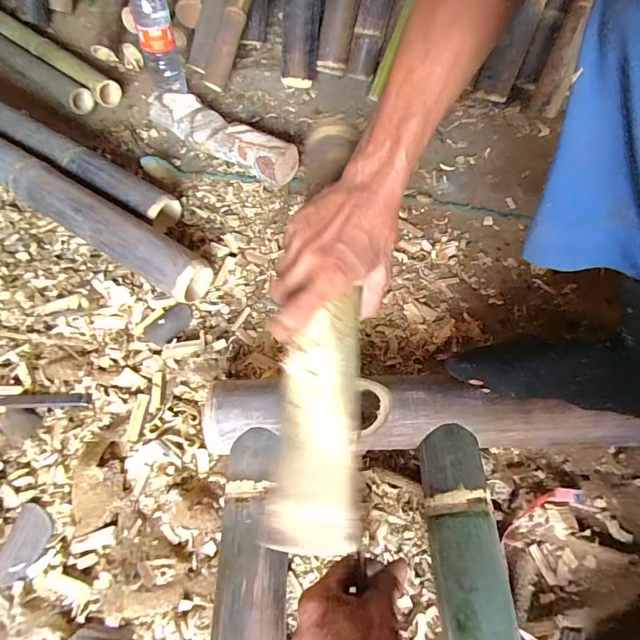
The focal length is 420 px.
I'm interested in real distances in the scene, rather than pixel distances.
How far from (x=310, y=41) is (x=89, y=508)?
849 millimetres

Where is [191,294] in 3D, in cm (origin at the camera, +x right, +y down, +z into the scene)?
(-18.3, -3.8, 60.2)

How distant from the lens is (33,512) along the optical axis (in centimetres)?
48.0

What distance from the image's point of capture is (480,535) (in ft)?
1.334

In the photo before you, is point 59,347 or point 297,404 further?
point 59,347

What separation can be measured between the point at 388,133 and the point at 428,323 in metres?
0.309

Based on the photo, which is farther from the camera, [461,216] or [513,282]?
[461,216]

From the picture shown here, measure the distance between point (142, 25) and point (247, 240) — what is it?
454 millimetres

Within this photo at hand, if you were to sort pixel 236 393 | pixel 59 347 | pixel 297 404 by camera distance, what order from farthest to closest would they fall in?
1. pixel 59 347
2. pixel 236 393
3. pixel 297 404

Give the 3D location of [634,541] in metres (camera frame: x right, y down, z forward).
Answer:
(0.322, 0.224, 0.452)

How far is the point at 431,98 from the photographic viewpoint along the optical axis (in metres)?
0.330

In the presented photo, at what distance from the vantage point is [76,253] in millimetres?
660

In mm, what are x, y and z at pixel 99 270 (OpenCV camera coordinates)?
(-334, -77, 636)

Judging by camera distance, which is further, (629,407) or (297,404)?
(629,407)

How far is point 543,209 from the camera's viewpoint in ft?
0.918

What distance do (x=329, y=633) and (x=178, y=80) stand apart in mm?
941

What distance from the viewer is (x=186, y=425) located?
524mm

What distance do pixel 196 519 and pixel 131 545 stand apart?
7.0cm

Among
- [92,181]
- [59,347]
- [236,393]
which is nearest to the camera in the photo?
[236,393]

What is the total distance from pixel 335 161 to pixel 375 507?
0.376 metres

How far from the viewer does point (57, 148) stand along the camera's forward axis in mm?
665

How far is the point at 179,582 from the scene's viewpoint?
0.446 m

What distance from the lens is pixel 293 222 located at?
1.208ft
